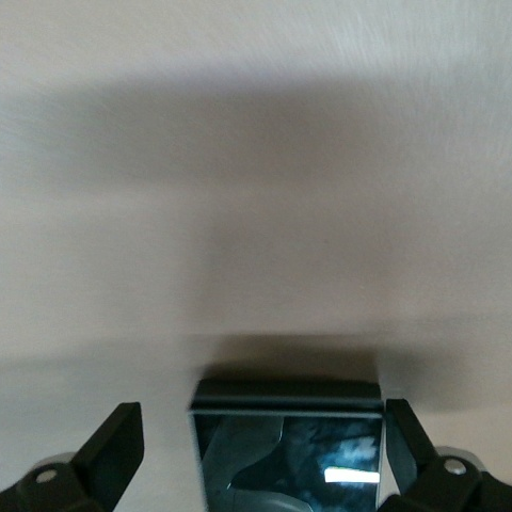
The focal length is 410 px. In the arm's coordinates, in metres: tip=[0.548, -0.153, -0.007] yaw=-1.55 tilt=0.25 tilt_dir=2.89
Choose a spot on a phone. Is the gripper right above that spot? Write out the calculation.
Phone: at (287, 446)
Where the gripper would land: (264, 407)
Offset right in the picture ≈ 0.010 m
Offset up in the picture ≈ -0.007 m
Picture right, in the arm's axes = (cos(yaw), sin(yaw)) = (cos(-1.55), sin(-1.55)) = (0.021, -1.000)
Picture up, in the arm's axes = (-sin(yaw), cos(yaw)) = (1.000, 0.021)
Move = offset right × picture right + offset up × picture up = 0.010 × (0.021, -1.000) + (-0.007) × (1.000, 0.021) = (-0.007, -0.010) m
New position = tip + move = (0.548, -0.153) + (-0.007, -0.010) = (0.541, -0.163) m
Length of the move = √((-0.007)² + (-0.010)²) = 0.012 m
Lined up (within 0.02 m)? 0.012 < 0.02, so yes
